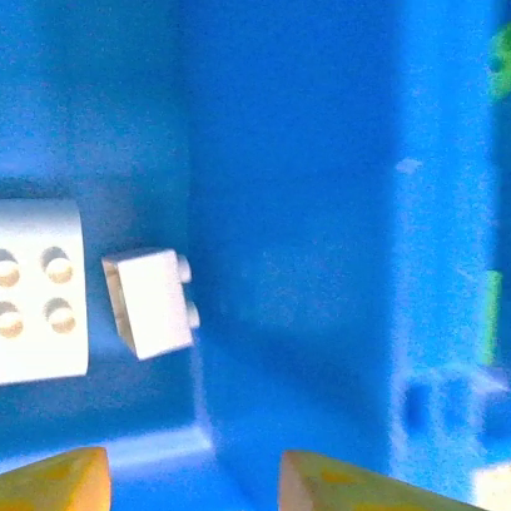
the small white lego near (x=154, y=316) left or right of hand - Left.
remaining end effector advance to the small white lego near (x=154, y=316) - 6.8 centimeters.
